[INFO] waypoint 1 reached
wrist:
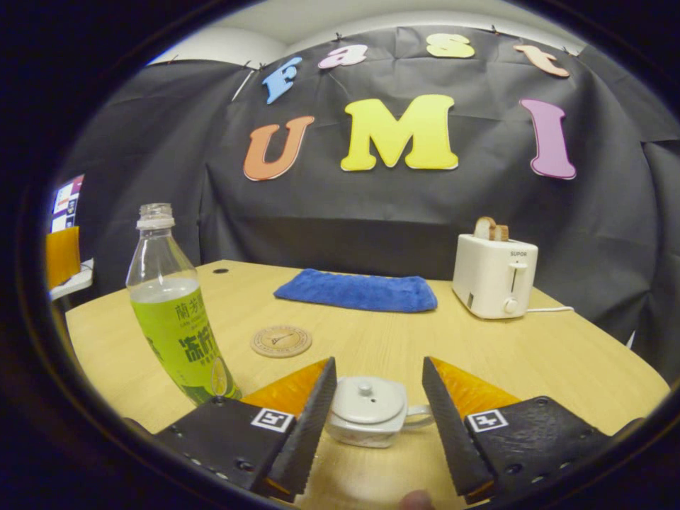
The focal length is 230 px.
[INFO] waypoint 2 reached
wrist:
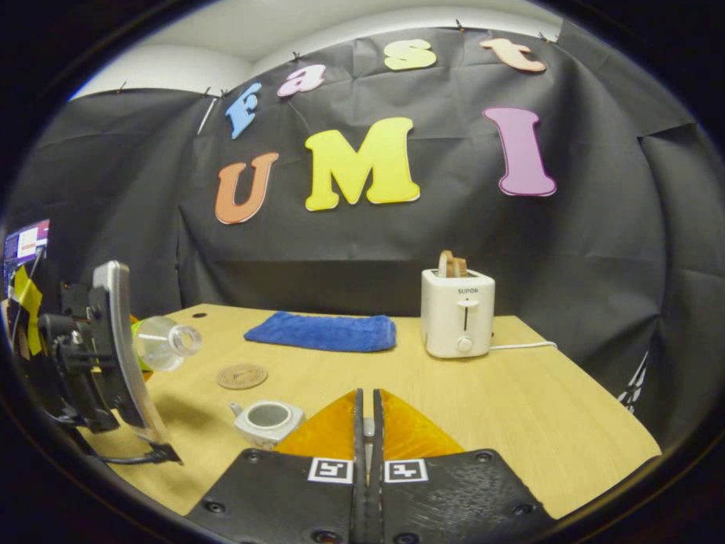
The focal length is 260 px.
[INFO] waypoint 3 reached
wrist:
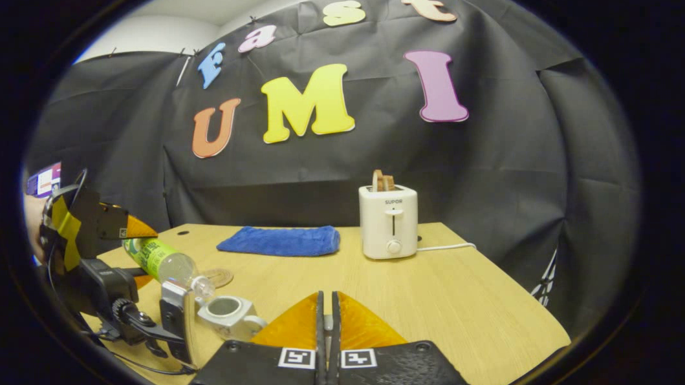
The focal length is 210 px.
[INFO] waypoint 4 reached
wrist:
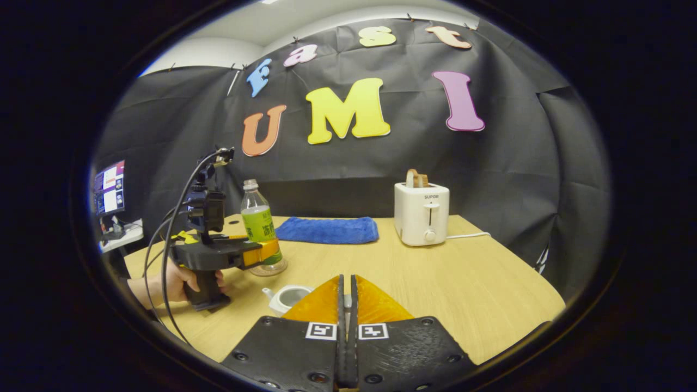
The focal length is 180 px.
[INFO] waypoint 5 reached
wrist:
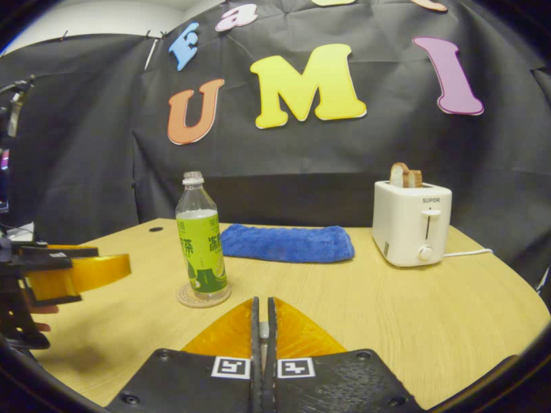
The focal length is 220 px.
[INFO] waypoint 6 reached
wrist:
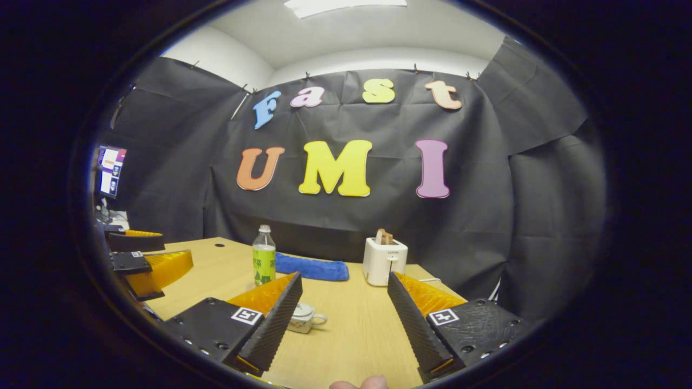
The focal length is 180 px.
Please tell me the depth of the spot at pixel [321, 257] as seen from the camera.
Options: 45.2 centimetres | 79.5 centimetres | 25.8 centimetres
79.5 centimetres

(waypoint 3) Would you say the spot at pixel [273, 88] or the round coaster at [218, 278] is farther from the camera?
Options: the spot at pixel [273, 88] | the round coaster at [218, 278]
the spot at pixel [273, 88]

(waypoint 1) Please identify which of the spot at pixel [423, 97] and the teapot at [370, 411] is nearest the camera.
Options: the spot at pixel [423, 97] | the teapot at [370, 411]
the teapot at [370, 411]

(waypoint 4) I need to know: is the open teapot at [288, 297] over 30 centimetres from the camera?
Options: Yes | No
No

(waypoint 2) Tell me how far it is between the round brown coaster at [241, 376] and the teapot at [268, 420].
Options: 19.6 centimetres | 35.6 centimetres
19.6 centimetres

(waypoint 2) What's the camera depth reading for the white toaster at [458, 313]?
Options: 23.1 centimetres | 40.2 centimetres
40.2 centimetres

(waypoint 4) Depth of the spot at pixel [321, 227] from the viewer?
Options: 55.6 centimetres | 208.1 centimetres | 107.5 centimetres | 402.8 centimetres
55.6 centimetres

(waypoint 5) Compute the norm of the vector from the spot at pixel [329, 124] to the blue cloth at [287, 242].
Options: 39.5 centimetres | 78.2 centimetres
39.5 centimetres

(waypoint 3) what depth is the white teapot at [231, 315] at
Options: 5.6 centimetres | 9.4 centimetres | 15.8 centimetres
15.8 centimetres

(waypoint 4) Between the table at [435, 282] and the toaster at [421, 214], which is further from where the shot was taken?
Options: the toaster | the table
the toaster

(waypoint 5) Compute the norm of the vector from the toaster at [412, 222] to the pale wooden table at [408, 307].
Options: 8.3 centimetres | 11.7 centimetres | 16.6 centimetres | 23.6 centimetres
16.6 centimetres

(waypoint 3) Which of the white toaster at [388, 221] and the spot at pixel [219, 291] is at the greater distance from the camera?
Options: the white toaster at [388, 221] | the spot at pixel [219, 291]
the white toaster at [388, 221]

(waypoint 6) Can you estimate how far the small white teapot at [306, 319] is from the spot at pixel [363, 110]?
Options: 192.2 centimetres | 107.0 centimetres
107.0 centimetres

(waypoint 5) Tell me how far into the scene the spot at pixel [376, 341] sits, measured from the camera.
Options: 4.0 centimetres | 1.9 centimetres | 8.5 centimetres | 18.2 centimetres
18.2 centimetres

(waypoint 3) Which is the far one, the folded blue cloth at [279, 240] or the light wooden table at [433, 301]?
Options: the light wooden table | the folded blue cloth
the folded blue cloth

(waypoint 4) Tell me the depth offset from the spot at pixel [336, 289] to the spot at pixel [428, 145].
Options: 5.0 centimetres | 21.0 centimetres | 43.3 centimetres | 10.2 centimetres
43.3 centimetres

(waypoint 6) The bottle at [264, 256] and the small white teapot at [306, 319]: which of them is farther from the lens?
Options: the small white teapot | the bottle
the bottle

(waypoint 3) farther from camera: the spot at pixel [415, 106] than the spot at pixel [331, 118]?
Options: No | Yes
No

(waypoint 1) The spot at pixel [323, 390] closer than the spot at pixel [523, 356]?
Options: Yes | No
Yes

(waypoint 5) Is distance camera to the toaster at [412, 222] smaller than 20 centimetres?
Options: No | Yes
No

